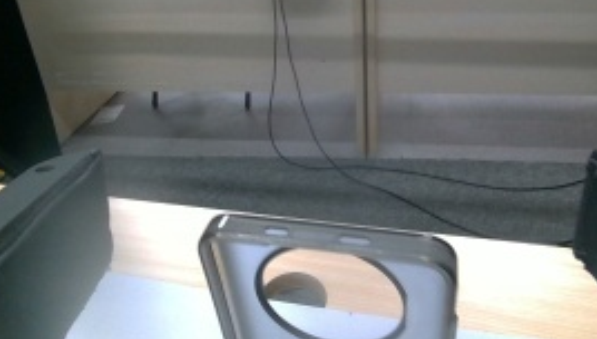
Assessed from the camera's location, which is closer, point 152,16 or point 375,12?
point 375,12

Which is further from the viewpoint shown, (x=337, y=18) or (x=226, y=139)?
(x=226, y=139)

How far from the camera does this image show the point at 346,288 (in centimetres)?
35.6

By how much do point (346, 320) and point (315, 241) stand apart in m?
0.188

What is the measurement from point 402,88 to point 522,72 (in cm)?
33.3

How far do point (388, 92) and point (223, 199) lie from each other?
0.619 metres

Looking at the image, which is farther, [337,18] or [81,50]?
[81,50]

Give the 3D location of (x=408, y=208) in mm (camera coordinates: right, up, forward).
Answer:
(326, -113, 1443)

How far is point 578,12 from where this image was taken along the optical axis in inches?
47.16

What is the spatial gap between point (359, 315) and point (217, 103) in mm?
1824

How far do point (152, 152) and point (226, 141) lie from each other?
27.9cm

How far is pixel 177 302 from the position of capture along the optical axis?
0.341 metres

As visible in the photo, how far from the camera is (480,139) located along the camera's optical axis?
1.670 m

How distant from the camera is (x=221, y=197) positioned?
61.97 inches

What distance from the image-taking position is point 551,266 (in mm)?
367

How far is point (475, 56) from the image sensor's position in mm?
1328

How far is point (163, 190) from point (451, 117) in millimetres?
1065

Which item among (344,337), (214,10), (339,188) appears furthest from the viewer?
(339,188)

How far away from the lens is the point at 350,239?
14.3cm

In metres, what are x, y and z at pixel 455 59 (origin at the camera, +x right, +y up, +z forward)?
(0.443, 0.312, 1.344)

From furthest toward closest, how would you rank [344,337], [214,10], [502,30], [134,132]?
[134,132], [214,10], [502,30], [344,337]

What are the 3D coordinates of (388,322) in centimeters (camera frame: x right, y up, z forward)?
(5.7, -9.5, 31.1)

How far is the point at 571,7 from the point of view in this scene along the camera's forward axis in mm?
1196
